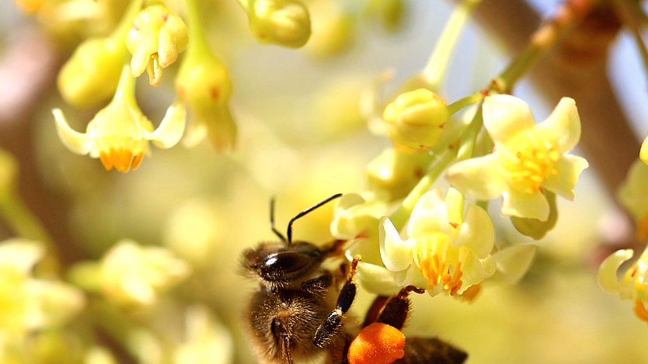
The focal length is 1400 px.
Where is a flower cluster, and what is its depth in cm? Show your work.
Position in the image: (458, 211)
Endpoints: (353, 255), (576, 118)
Apparent size = √((576 - 353)² + (255 - 118)²) = 262 px
Physical size ≈ 1.3 cm
Depth = focal length · physical size / apparent size = 1400 · 1.3 / 262 = 6.9 cm
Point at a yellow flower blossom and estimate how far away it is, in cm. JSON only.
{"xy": [523, 157], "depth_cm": 6.8}
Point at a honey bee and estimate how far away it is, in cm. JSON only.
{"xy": [329, 329], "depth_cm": 8.2}
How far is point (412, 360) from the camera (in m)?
0.082
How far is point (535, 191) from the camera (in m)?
0.069
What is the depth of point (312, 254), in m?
0.083
